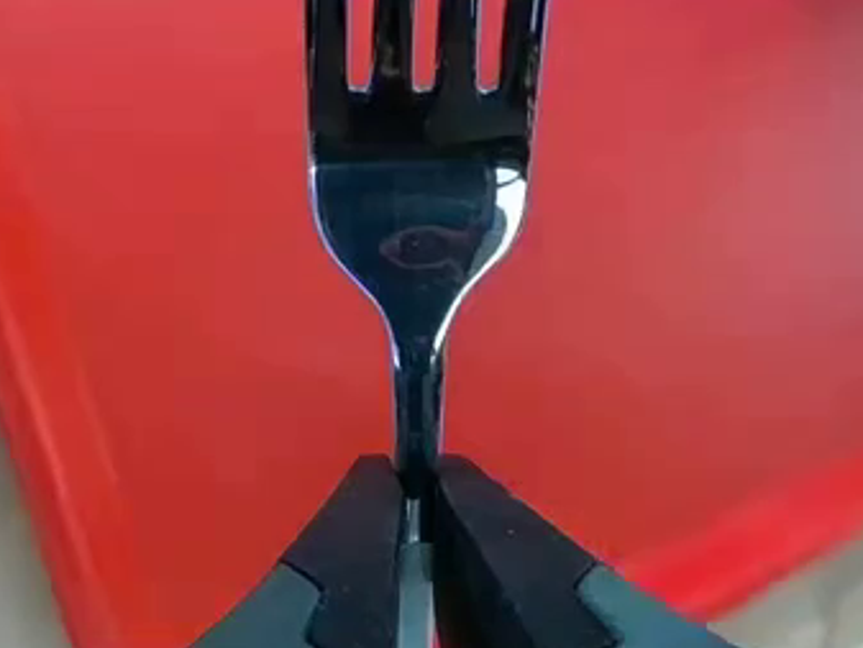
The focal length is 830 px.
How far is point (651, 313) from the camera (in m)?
0.296
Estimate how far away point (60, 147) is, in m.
0.222
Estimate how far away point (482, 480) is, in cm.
9.8
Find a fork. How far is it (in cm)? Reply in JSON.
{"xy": [421, 149], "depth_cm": 9.6}
